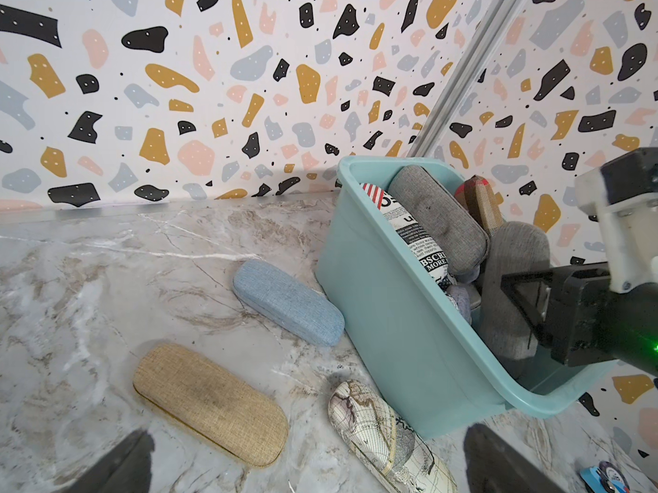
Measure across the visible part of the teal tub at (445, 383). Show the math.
Real size ≈ 26.9 cm
Edges: (342, 187), (522, 411)
Size in the image = sqrt((522 - 342)^2 + (411 - 187)^2) = 287 px
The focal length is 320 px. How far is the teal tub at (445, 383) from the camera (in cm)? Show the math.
Depth = focal length * real size / size in the image = 320 * 26.9 / 287 = 30.0 cm
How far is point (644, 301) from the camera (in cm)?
21.7
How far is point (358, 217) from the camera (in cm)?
37.0
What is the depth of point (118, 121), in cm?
41.2
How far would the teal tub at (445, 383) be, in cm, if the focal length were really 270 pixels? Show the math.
Depth = focal length * real size / size in the image = 270 * 26.9 / 287 = 25.3 cm
